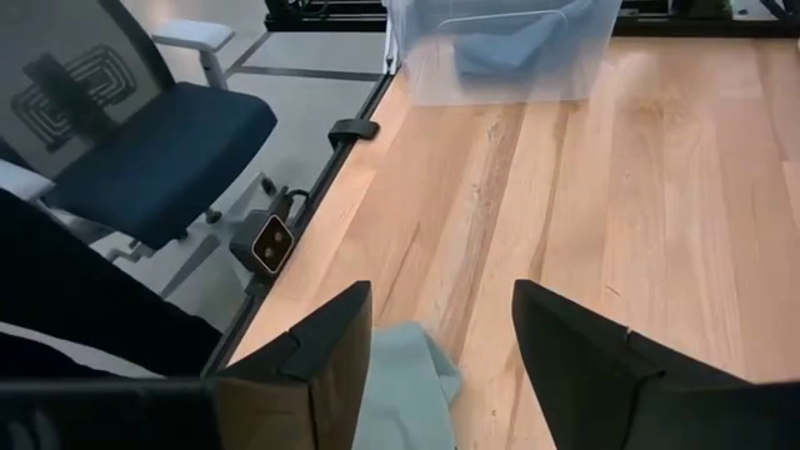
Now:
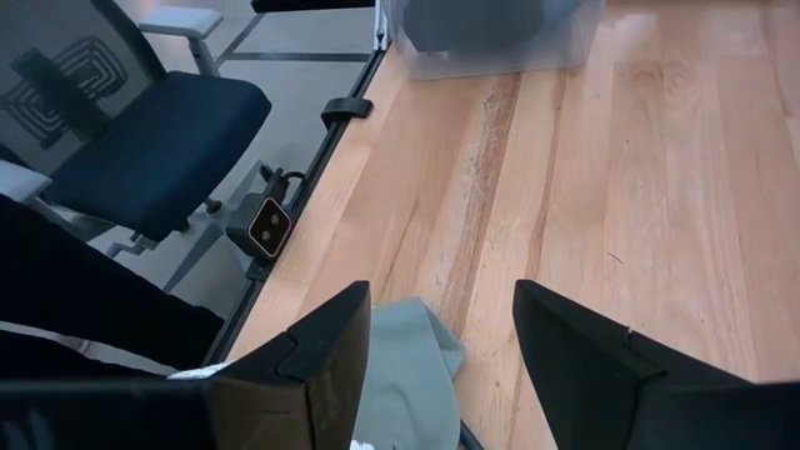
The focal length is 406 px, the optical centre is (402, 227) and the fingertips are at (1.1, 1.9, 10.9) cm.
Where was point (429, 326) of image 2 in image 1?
[427, 352]
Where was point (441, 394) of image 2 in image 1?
[437, 421]
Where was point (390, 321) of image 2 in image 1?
[389, 343]
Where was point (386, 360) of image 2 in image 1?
[383, 384]
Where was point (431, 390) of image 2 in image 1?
[427, 417]
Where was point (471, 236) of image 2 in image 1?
[472, 263]
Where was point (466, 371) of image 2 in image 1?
[463, 399]
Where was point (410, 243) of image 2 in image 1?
[411, 266]
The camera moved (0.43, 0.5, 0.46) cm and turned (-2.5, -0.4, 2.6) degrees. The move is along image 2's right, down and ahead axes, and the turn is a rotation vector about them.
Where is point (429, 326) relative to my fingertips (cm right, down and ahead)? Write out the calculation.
Match in image 1: (427, 352)
Lens distortion: small
Corrected for the turn = (427, 352) rotated by (2.5, 0.4, -2.6) degrees = (435, 332)
Disparity in x = 435 - 429 = 6 px, too small to triangulate
Depth by eye ≈ 29.2 cm
Right of the camera = (x - centre x) * depth / focal length = (429 - 402) * 29.2 / 406 = 1.9 cm
Down from the camera = (y - centre y) * depth / focal length = (326 - 227) * 29.2 / 406 = 7.1 cm
Offset = (right, down, depth) - fingertips = (1.9, 7.1, 29.2) - (1.1, 1.9, 10.9) = (0.8, 5.2, 18.3) cm
Between the fingers? no
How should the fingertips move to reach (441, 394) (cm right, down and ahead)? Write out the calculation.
Match in image 1: (437, 421)
Lens distortion: small
Corrected for the turn = (437, 421) rotated by (2.5, 0.4, -2.6) degrees = (447, 398)
Disparity in x = 447 - 441 = 6 px, too small to triangulate
Depth by eye ≈ 26.5 cm
Right of the camera = (x - centre x) * depth / focal length = (441 - 402) * 26.5 / 406 = 2.5 cm
Down from the camera = (y - centre y) * depth / focal length = (394 - 227) * 26.5 / 406 = 10.9 cm
Offset = (right, down, depth) - fingertips = (2.5, 10.9, 26.5) - (1.1, 1.9, 10.9) = (1.4, 9.0, 15.6) cm
Between the fingers? no
